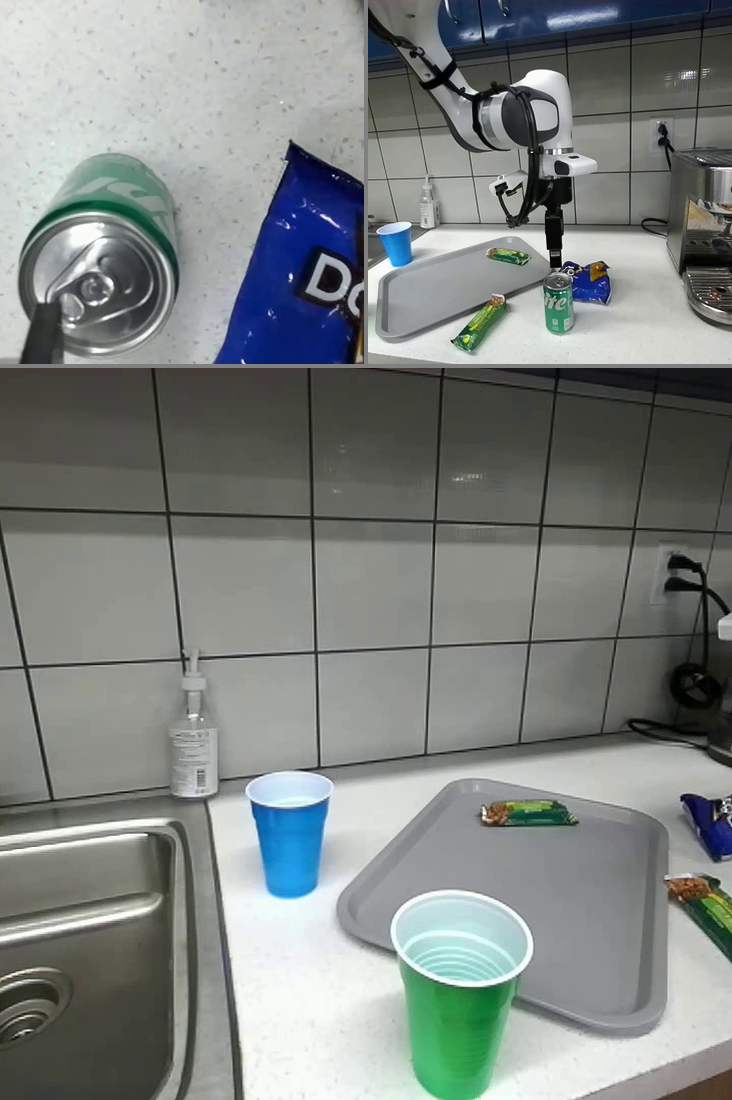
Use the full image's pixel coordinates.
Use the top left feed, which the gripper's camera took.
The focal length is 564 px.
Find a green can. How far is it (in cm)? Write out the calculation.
Pixel: (103, 249)
Endpoints: (43, 216), (173, 302)
Size in pixels = sqrt((173 - 43)^2 + (302 - 216)^2) = 156 px
Actual size: about 5.3 cm
Depth = focal length * actual size / size in pixels = 564 * 5.3 / 156 = 19.2 cm
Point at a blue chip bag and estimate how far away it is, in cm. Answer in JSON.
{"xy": [297, 318], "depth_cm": 26.1}
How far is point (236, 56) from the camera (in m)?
0.261
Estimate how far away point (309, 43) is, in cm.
25.7
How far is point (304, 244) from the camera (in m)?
0.258
